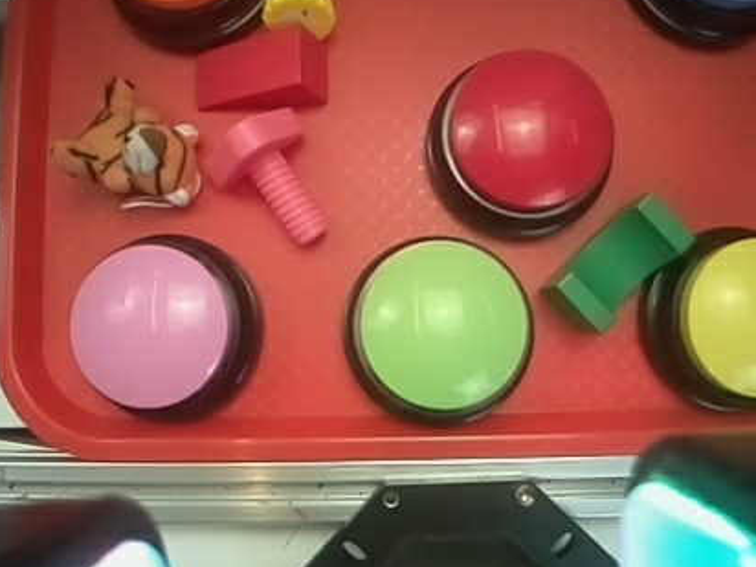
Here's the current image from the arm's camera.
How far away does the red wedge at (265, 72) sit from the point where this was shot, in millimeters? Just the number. 277
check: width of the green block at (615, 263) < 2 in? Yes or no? yes
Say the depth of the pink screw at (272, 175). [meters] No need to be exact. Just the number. 0.27
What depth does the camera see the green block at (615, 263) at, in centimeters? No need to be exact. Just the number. 28
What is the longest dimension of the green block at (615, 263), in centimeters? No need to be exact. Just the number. 7
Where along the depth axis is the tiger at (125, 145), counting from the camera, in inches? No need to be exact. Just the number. 10
